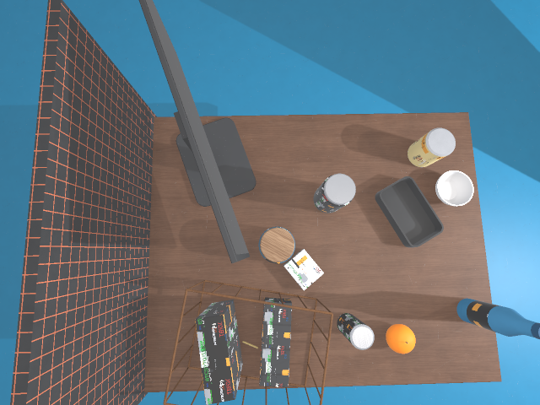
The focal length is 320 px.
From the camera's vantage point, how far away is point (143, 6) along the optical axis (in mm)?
456

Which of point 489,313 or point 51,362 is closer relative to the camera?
point 51,362

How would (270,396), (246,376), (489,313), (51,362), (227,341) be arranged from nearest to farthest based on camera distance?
(51,362), (227,341), (489,313), (246,376), (270,396)

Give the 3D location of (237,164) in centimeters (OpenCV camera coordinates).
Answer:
(-8.9, -10.5, 86.2)

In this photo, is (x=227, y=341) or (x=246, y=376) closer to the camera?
(x=227, y=341)

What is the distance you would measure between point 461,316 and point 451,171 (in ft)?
1.23

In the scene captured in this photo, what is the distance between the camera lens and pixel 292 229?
84.8 cm

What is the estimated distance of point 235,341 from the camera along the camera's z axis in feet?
2.40

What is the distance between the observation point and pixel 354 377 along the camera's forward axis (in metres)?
0.79

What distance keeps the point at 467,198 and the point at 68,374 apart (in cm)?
94.3

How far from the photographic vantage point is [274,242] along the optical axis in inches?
28.94

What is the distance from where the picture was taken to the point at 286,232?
2.425 ft

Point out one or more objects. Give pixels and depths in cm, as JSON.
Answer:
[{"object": "monitor", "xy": [218, 140], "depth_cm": 87.1}, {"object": "jar", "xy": [277, 245], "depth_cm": 73.4}, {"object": "bottle", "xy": [497, 318], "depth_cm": 68.3}, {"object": "box", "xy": [275, 343], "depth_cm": 73.6}]

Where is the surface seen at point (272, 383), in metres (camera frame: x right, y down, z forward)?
(0.005, 0.415, 0.723)

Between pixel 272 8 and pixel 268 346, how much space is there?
1.62m

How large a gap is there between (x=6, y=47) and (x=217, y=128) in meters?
1.49

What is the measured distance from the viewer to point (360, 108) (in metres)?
1.56

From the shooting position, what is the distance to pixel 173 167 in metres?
0.87
